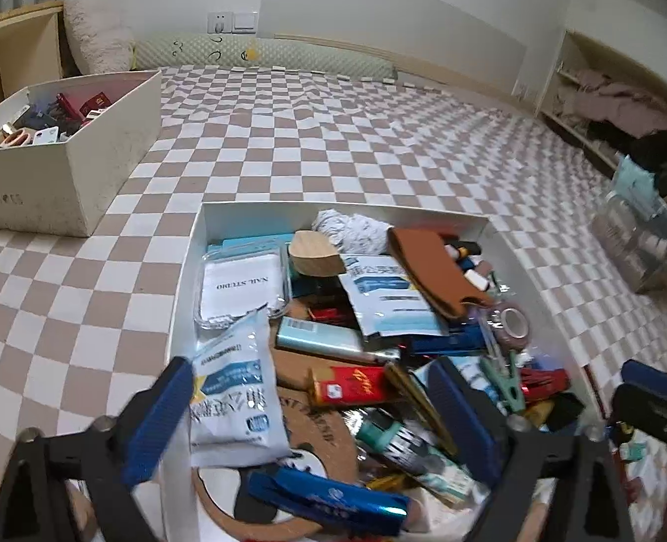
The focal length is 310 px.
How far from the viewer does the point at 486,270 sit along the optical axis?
0.870ft

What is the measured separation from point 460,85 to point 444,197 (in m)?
1.044

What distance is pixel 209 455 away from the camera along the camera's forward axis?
0.139 metres

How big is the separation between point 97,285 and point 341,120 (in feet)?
1.645

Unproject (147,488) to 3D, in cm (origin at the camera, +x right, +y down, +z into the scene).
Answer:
(-10.9, 13.2, 12.2)

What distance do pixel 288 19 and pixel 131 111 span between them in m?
0.847

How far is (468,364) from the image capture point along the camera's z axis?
0.641 feet

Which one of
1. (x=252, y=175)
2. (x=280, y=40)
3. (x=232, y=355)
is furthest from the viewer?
(x=280, y=40)

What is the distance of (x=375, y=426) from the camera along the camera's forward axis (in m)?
0.153

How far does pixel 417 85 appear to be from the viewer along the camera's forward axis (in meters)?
0.933

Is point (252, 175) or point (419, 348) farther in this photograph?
point (252, 175)

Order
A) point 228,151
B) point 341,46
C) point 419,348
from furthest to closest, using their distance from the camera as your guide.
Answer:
point 341,46 > point 228,151 > point 419,348

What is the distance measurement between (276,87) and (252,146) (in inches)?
14.60

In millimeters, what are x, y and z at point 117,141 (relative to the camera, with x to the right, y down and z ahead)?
(-248, -154, 265)

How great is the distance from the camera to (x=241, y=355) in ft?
0.541

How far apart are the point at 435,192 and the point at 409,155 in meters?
0.106

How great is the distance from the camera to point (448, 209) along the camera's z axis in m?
0.401

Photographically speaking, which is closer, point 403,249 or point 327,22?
point 403,249

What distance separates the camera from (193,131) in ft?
1.382

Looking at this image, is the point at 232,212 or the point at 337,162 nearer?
the point at 232,212

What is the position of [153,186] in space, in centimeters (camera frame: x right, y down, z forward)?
(-22.1, -10.7, 32.0)

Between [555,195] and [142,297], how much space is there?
80.9 centimetres

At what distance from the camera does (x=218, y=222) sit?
0.254 metres
